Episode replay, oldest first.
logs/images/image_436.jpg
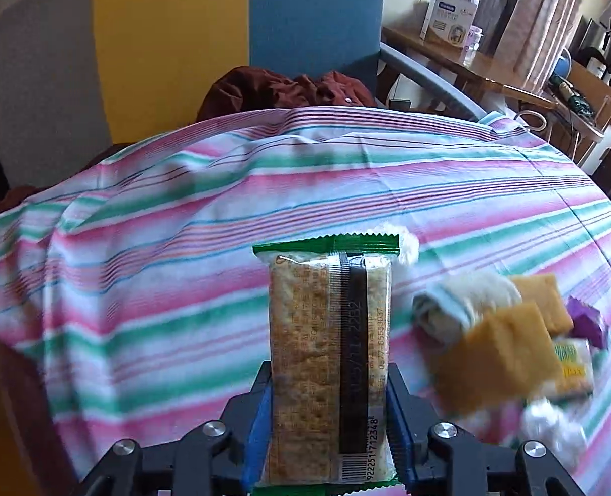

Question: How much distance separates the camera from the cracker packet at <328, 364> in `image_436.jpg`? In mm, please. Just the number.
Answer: 102

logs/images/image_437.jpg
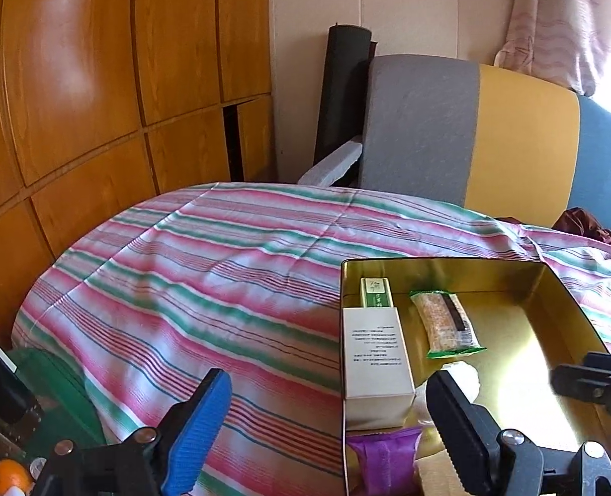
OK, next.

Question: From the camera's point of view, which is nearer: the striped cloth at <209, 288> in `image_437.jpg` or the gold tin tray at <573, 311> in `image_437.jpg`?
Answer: gold tin tray

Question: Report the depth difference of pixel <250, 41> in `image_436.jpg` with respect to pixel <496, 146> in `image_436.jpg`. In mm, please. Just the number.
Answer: 205

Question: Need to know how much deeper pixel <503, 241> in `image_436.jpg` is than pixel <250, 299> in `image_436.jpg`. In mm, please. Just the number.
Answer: 70

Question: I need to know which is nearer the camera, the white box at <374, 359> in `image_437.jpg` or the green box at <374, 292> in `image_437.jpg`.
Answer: white box

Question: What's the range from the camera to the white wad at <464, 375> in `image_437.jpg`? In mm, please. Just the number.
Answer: 213

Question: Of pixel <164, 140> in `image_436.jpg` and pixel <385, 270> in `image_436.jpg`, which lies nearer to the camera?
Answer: pixel <385, 270> in `image_436.jpg`

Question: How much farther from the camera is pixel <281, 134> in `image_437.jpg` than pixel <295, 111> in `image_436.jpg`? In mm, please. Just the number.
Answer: 1119

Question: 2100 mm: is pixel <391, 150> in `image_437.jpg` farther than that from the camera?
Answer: No.

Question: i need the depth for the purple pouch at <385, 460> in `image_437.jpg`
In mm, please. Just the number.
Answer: 160

